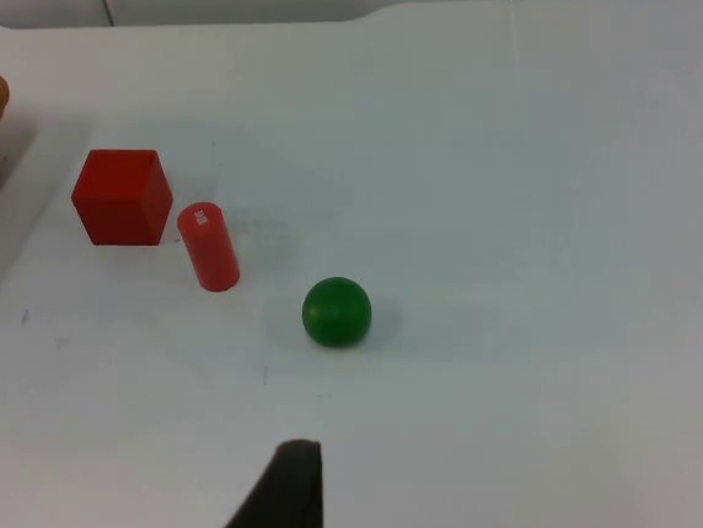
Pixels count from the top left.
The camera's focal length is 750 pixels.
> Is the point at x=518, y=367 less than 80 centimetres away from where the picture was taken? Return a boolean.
True
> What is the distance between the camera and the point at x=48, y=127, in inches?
25.4 inches
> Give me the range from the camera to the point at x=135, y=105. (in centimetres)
65.9 centimetres
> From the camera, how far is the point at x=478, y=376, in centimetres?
45.3 centimetres
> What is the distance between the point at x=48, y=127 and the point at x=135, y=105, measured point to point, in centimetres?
7.4 centimetres
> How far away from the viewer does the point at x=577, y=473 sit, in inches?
16.1 inches
